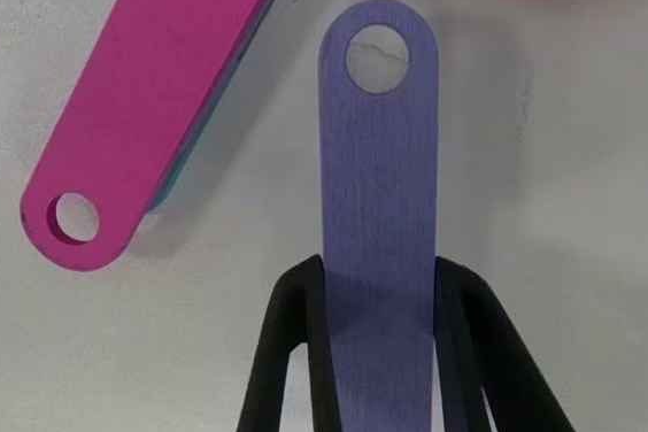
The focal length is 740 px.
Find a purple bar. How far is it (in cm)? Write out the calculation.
Pixel: (377, 247)
Edges: (323, 264), (436, 264)
Size in pixels = 436 - 323 = 113 px
Physical size ≈ 1.8 cm
Depth = focal length · physical size / size in pixels = 740 · 1.8 / 113 = 11.8 cm
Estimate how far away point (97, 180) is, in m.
0.131
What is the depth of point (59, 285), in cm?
15.0
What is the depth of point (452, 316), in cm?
11.1
